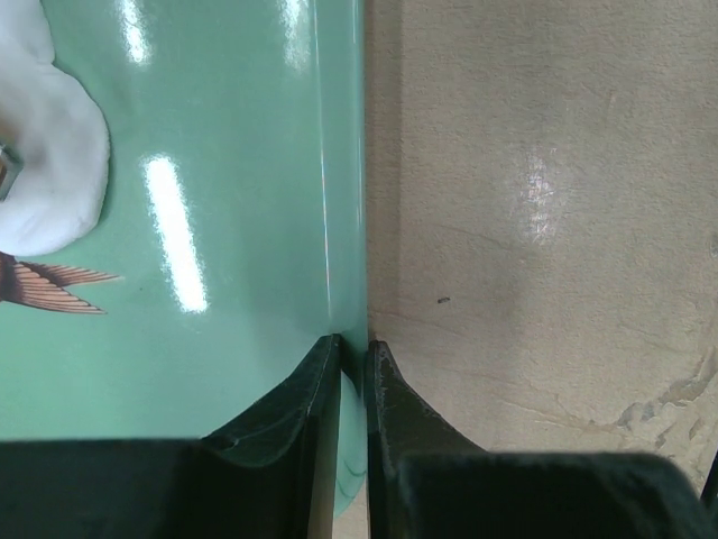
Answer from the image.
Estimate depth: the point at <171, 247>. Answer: 0.140 m.
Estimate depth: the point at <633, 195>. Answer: 0.134 m.
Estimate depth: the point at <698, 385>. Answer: 0.160 m.
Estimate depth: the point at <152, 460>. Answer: 0.034 m.
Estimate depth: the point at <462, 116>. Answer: 0.127 m.
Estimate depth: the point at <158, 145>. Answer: 0.128 m.
